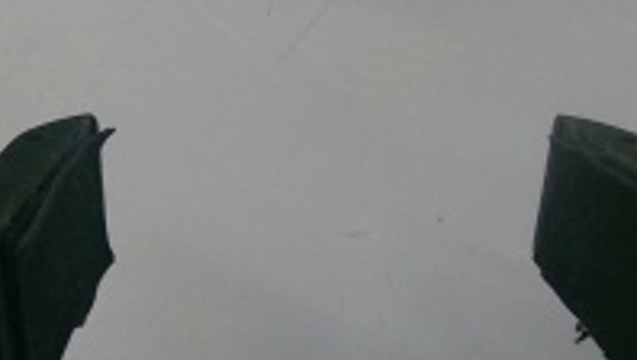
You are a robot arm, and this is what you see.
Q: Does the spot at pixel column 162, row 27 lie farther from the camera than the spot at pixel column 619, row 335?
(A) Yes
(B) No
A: (A)
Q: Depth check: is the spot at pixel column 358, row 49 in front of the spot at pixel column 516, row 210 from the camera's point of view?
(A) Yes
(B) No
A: (B)
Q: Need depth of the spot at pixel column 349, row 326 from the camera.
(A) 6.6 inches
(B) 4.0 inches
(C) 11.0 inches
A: (A)
